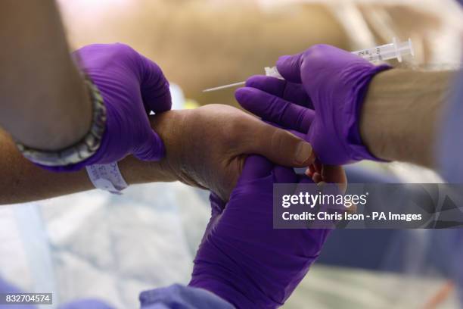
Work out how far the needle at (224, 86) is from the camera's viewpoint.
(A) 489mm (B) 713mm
(A) 489mm
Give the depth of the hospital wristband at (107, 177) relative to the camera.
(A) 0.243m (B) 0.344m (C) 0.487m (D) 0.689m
(C) 0.487m
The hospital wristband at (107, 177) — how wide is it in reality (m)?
0.022m
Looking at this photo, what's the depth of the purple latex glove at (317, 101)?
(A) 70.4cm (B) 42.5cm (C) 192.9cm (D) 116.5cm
(B) 42.5cm
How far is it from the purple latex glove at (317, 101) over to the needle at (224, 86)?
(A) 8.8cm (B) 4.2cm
(A) 8.8cm
